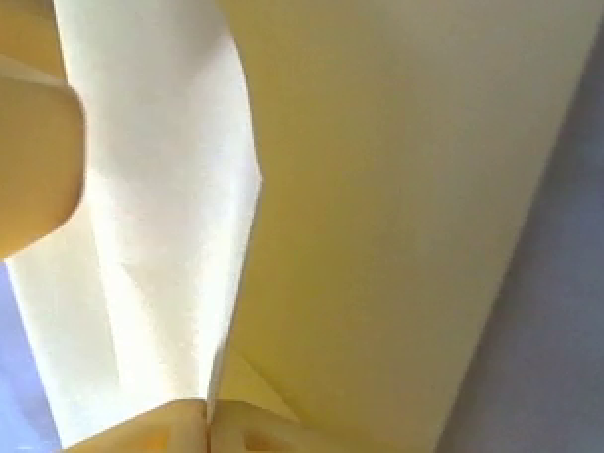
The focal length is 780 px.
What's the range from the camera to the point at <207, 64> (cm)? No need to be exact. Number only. 10
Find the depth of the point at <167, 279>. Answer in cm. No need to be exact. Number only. 11
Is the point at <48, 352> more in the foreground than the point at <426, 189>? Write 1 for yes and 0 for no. 0
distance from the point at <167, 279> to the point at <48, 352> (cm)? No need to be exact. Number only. 4
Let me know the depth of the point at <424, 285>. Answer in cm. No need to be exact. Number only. 9
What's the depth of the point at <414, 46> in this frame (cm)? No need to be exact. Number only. 8
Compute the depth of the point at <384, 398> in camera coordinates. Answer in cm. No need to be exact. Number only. 10
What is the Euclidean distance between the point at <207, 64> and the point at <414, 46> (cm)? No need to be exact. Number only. 3
